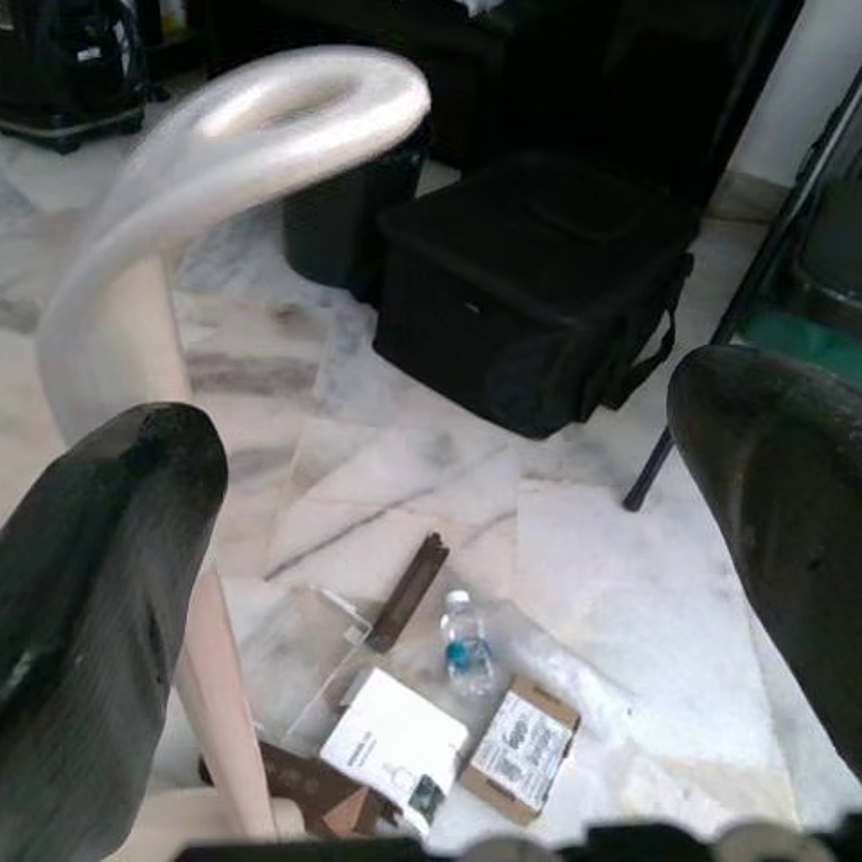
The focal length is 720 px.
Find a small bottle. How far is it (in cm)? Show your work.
Location: (469, 654)
Edges: (451, 591), (477, 695)
Size in pixels = sqrt((477 - 451)^2 + (695 - 591)^2) = 107 px
True size ≈ 12.3 cm
Distance = focal length * true size / size in pixels = 720 * 12.3 / 107 = 82.8 cm
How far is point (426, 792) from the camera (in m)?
0.70
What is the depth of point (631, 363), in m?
1.13
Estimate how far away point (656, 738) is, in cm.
79.0
